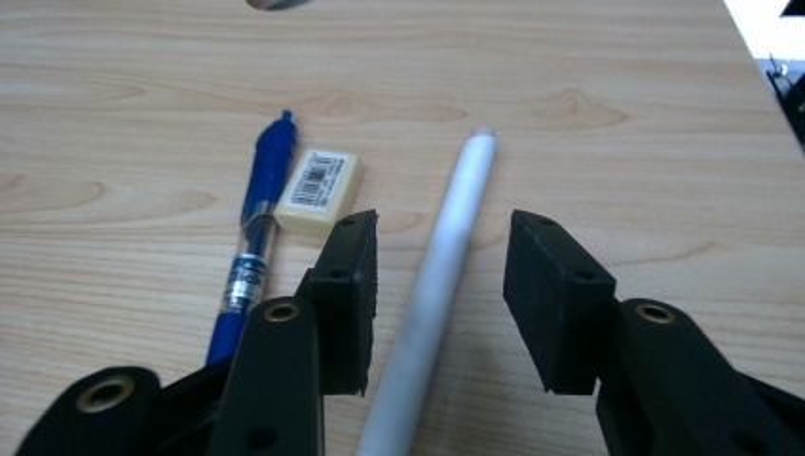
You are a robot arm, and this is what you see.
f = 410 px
(1) In this photo, which way must the eraser at 323,192 travel vertically to reach the white pen at 441,276: up or down?
Solution: down
(2) width of the eraser at 323,192 more than 0.49 inches?
Solution: yes
